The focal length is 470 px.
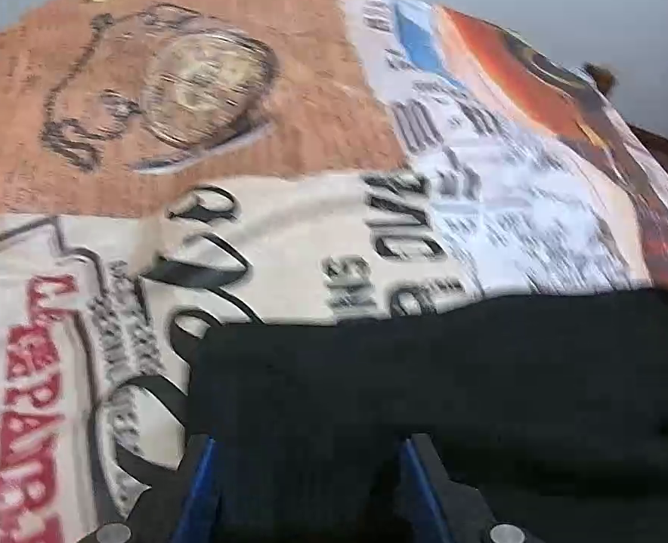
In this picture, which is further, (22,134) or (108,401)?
(22,134)

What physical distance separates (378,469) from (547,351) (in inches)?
4.25

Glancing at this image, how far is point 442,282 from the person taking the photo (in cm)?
23.5

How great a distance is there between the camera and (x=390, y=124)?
0.357 meters

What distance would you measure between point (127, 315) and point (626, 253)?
31.4 centimetres

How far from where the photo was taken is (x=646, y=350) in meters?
0.214

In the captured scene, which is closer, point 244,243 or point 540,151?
point 244,243

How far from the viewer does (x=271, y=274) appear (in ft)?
0.798

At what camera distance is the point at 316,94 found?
1.228 ft

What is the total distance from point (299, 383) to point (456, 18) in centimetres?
52.7

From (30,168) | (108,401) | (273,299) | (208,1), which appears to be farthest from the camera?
(208,1)

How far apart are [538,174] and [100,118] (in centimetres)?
35.6

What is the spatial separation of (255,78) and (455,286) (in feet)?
0.850

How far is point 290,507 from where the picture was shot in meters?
0.138

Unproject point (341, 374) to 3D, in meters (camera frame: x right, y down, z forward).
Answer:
(0.003, 0.039, 0.174)

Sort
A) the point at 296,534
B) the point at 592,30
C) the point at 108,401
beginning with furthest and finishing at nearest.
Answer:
the point at 592,30
the point at 108,401
the point at 296,534

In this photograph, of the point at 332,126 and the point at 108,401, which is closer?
the point at 108,401

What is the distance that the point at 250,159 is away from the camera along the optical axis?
1.110ft

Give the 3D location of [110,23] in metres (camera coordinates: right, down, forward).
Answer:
(-0.217, -0.259, 0.383)

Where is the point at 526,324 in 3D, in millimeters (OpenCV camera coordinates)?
(95, 24, 215)

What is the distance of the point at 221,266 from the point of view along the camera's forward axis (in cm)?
24.7

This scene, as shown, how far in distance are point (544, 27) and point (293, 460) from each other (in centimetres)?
158.9

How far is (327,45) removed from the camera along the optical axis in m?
0.432
